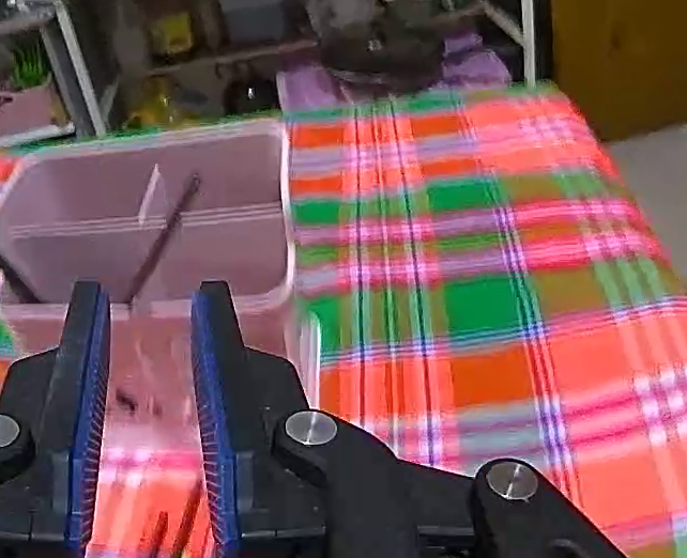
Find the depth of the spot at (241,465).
The z-distance from the camera to the spot at (241,465) is 8.3 cm.
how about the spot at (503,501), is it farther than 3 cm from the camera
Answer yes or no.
Yes
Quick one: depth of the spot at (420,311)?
From where the picture was taken, the spot at (420,311) is about 40.7 cm away.
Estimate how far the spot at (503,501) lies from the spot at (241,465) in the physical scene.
Measured in 3D, the distance from the spot at (241,465) to the spot at (503,501) is 3.4 cm.
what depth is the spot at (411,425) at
The estimated depth of the spot at (411,425) from the camera is 35.0 cm.
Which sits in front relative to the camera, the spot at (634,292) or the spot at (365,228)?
Looking at the spot at (634,292) and the spot at (365,228), the camera sits closer to the spot at (634,292).
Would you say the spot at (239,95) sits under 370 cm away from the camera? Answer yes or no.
Yes
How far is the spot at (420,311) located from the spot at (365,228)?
The Euclidean distance from the spot at (420,311) to the spot at (365,228) measures 8.5 cm.
